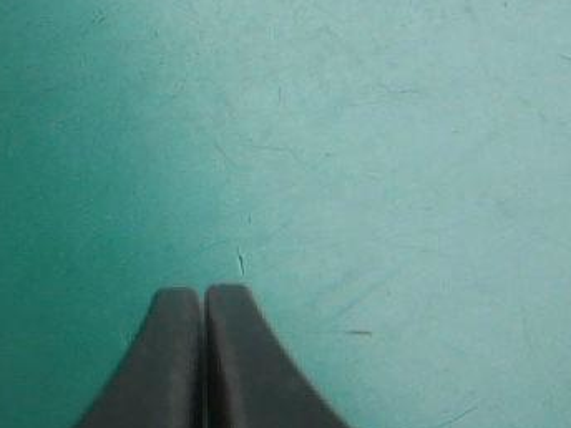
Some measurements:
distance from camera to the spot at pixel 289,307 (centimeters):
31
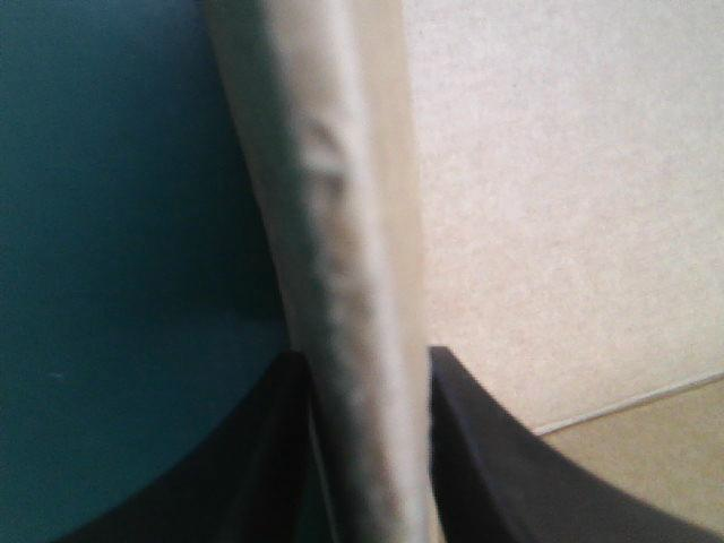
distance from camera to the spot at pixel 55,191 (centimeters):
14
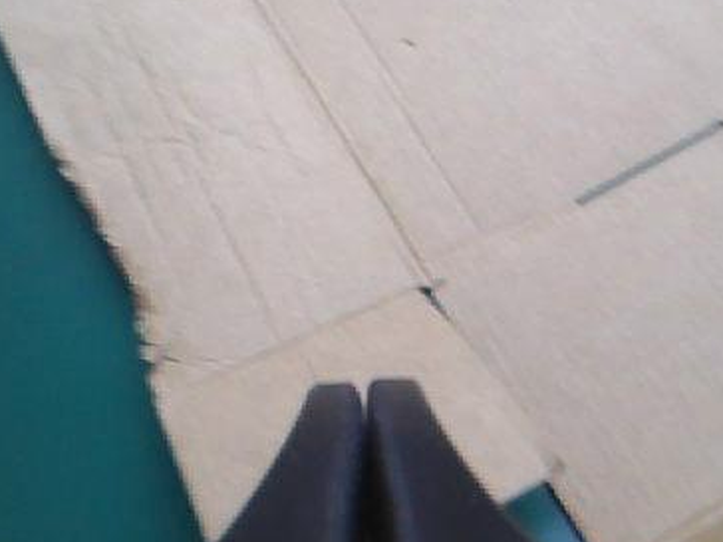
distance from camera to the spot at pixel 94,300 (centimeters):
34
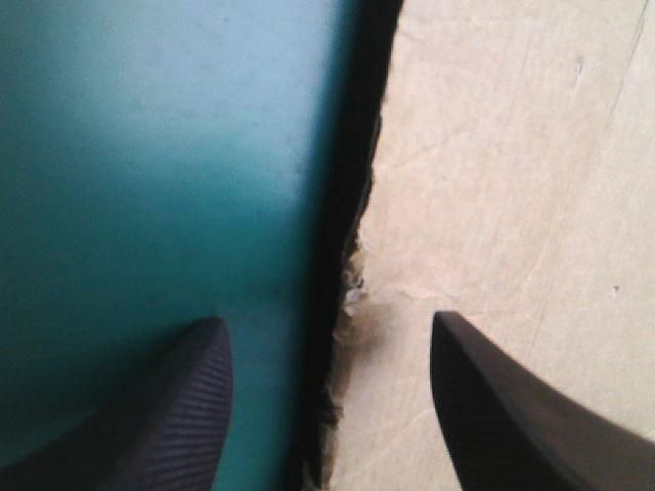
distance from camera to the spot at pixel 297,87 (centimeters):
11
